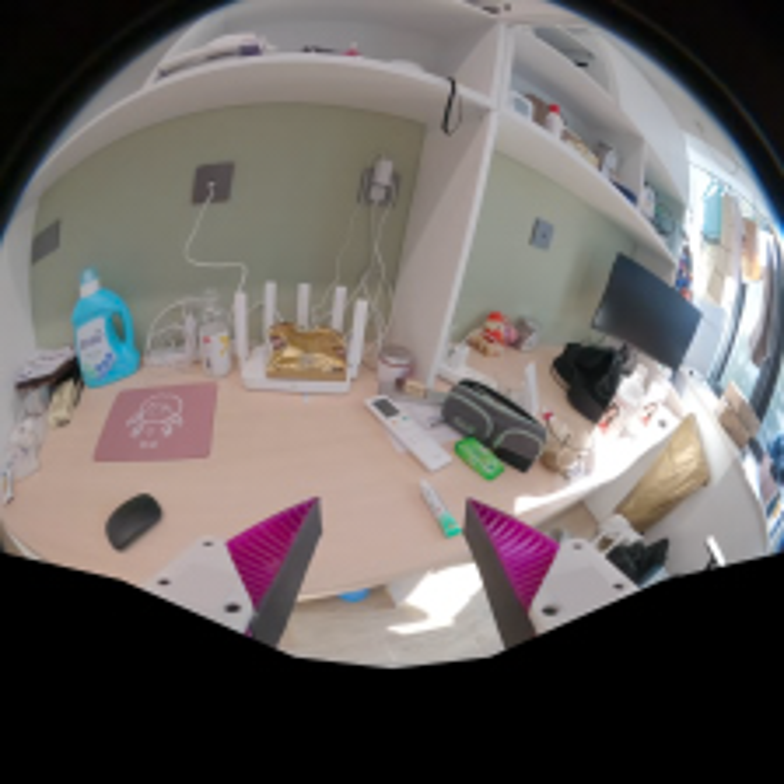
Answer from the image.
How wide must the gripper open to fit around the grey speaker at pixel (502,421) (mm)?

about 86 mm

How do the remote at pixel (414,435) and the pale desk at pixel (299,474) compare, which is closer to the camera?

the pale desk

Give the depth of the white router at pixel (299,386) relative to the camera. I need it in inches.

about 22.6 in

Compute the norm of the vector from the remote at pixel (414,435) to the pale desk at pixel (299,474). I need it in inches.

about 8.1 in

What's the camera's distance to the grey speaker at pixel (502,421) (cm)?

about 49.3 cm

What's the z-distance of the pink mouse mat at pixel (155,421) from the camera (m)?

about 0.435 m

